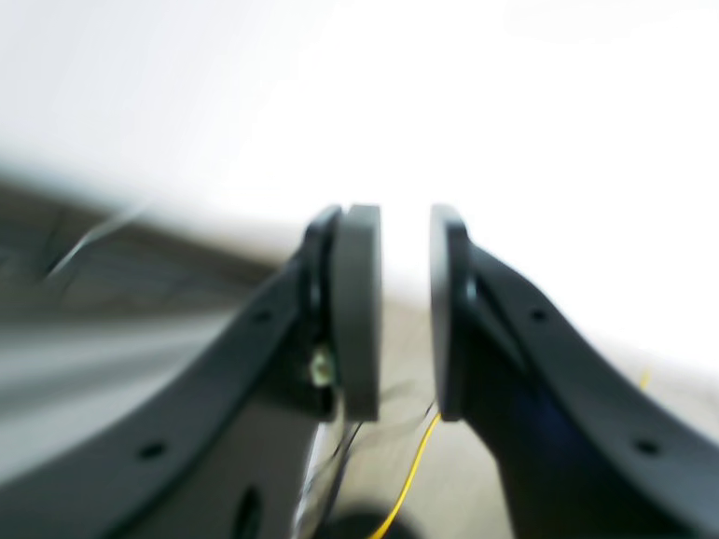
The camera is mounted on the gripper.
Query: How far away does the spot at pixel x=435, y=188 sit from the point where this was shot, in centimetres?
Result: The spot at pixel x=435, y=188 sits about 18.0 centimetres away.
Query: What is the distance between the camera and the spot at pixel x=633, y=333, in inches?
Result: It's roughly 7.0 inches from the lens.
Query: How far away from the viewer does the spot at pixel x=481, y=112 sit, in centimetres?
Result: Roughly 17.6 centimetres from the viewpoint.
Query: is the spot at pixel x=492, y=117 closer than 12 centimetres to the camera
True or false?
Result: false
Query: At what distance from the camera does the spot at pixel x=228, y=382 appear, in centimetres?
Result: Roughly 7.0 centimetres.
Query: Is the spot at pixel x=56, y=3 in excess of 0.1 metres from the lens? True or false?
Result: true
